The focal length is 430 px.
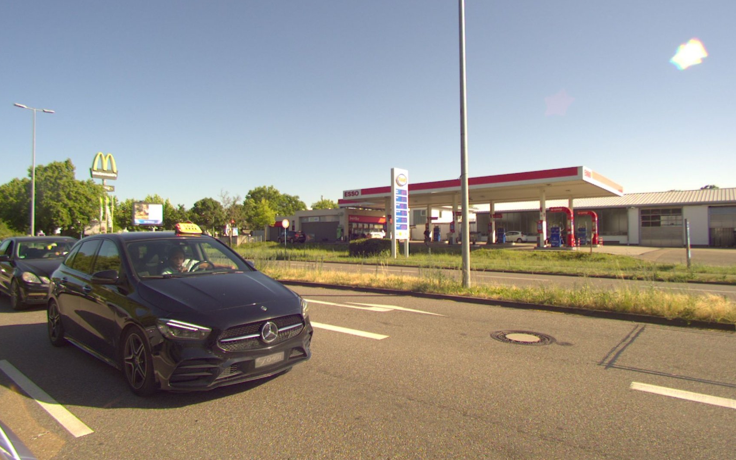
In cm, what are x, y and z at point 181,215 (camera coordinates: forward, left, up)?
(6726, 2975, 232)

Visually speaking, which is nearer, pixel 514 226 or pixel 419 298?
pixel 419 298

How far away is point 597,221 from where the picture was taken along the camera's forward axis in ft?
138

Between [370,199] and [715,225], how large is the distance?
35.2m

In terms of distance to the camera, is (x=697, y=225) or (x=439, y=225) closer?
(x=697, y=225)

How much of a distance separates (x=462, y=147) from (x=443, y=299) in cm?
338

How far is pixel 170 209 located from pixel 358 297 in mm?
65299

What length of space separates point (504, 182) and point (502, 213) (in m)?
25.0

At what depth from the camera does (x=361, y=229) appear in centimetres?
5808

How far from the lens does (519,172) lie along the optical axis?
34.2 meters

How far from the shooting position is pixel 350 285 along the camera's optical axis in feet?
37.0

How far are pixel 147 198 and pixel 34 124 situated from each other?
4207cm

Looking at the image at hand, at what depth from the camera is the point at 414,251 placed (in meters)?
36.4

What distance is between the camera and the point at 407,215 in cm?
3250

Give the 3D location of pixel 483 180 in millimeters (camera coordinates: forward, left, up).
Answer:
(36097, -9532, 4016)

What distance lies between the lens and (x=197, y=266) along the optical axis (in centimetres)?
588

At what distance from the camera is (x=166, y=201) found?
228ft

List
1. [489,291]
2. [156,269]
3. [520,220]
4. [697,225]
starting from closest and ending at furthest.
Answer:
[156,269], [489,291], [697,225], [520,220]

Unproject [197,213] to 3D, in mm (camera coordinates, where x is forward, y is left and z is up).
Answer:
(73478, 29709, 2732)

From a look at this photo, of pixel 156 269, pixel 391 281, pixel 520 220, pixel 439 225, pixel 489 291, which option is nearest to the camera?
pixel 156 269

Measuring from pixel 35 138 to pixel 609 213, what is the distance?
56.2 m

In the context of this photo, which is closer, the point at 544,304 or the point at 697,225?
the point at 544,304

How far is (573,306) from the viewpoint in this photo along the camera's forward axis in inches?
317
